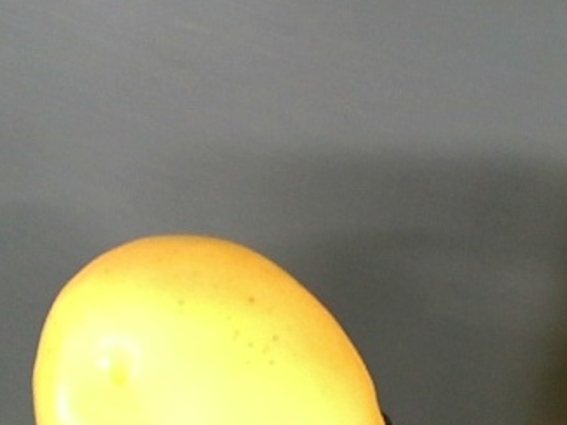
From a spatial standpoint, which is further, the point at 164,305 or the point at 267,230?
the point at 267,230

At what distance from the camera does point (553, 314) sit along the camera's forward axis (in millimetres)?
230

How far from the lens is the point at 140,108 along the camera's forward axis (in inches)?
8.58

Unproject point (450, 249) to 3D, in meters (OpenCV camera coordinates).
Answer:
(0.056, 0.012, 0.226)

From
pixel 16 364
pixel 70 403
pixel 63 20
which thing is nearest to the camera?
pixel 70 403

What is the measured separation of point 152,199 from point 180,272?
0.11 metres

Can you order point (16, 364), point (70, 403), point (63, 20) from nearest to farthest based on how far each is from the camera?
point (70, 403)
point (63, 20)
point (16, 364)

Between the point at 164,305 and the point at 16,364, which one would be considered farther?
the point at 16,364

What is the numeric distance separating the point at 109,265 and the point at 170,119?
104 mm

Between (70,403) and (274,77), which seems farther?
(274,77)

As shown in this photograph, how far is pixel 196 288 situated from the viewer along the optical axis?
11.6cm

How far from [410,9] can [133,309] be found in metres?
0.14

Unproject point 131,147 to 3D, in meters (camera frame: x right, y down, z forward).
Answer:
(-0.050, -0.021, 0.221)

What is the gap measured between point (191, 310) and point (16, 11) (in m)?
0.14

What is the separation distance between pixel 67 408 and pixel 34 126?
0.13m

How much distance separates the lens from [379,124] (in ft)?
0.71

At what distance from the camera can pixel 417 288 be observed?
0.752 ft

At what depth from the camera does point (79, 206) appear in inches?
8.89

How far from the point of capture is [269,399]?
0.356ft

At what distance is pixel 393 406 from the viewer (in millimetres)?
240

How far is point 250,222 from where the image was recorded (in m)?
0.23

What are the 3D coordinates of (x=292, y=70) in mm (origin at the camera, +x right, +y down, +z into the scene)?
(3, -45, 214)
